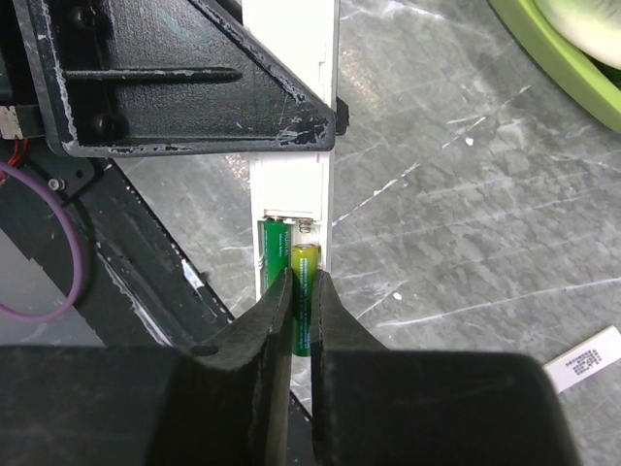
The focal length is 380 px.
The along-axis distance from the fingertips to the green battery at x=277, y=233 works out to 1.1 cm.
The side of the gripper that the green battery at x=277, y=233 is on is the left.
